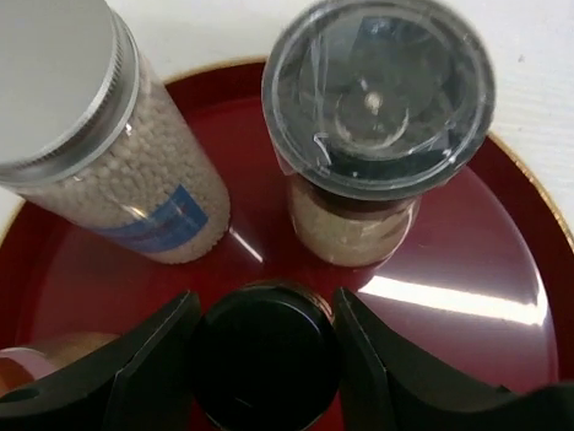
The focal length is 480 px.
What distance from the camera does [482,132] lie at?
0.416ft

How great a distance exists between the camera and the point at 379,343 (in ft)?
0.316

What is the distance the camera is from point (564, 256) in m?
0.226

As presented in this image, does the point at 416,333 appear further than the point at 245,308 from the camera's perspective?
Yes

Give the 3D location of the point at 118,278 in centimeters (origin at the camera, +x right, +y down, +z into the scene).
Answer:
(-9.1, 3.4, 25.9)

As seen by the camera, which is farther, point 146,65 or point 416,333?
point 416,333

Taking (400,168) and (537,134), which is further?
(537,134)

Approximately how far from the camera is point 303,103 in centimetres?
13.0

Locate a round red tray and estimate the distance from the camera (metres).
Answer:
(451,284), 0.245 metres

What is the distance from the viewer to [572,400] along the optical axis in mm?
33

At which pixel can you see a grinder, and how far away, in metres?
[372,124], 0.127 metres

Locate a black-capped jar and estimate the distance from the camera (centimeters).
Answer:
(264, 364), 12.5 centimeters

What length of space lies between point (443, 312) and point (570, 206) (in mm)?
89

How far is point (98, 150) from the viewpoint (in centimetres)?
12.6

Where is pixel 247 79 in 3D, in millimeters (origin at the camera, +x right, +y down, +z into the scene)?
(-22, -74, 267)

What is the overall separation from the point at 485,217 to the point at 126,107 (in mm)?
193

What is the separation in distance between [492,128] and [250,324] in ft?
0.666

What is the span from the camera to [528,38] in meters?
0.279

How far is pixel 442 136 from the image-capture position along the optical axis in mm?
125

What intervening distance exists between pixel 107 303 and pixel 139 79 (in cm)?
16.0
